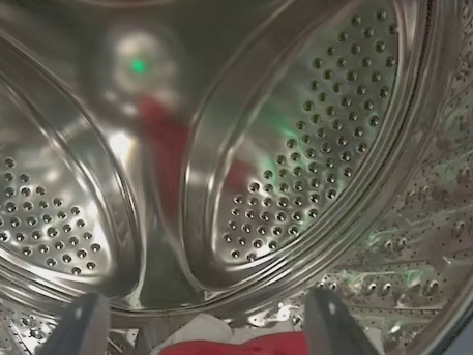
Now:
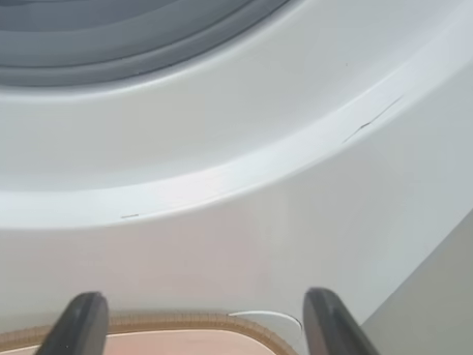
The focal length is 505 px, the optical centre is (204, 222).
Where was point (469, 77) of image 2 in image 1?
out of view
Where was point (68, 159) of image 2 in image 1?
out of view
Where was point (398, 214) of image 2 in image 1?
out of view
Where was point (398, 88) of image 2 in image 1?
out of view
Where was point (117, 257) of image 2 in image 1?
out of view
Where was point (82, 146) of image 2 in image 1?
out of view
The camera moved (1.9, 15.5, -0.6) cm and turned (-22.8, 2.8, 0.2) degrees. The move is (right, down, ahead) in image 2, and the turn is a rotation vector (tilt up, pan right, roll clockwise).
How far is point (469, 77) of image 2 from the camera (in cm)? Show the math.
In image 1: out of view, so can't triangulate
Depth by eye: about 23.5 cm
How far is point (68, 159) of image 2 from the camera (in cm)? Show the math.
In image 1: out of view, so can't triangulate
Depth by eye: about 26.6 cm
